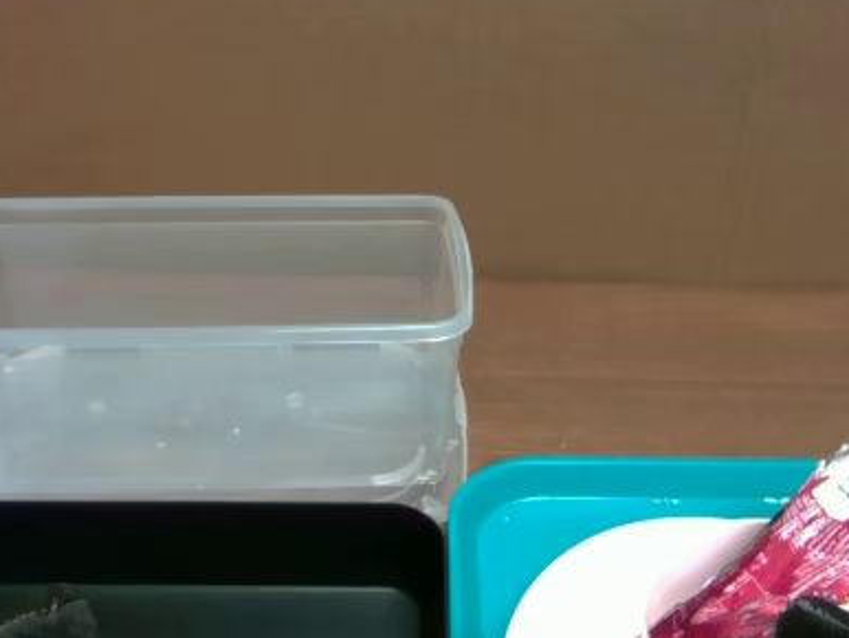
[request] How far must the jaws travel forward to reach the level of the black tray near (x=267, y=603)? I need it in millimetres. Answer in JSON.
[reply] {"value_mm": 159}
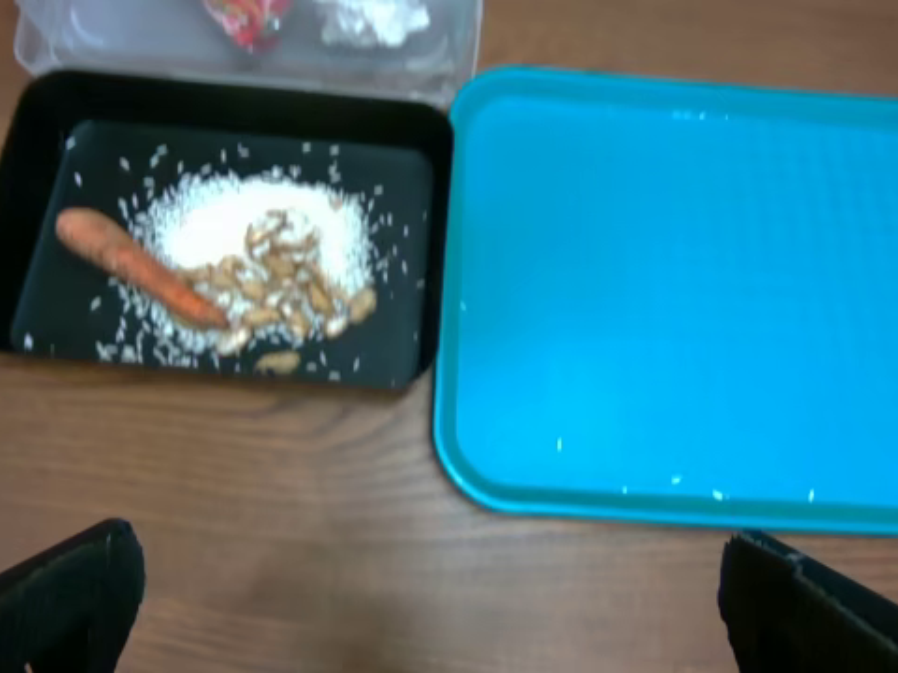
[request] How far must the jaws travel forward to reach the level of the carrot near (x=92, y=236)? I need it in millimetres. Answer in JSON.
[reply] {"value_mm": 277}
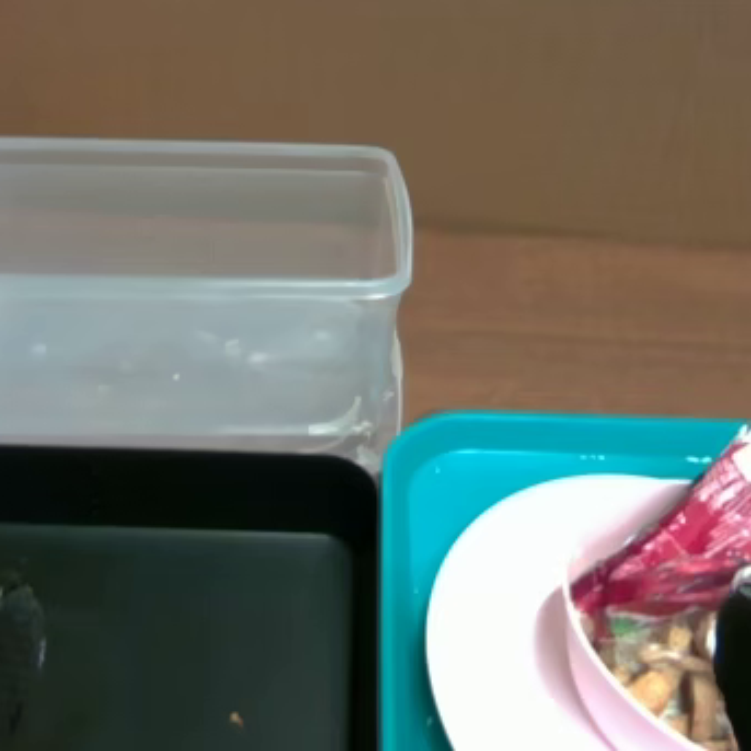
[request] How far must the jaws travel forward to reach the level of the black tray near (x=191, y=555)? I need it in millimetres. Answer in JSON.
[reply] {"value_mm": 171}
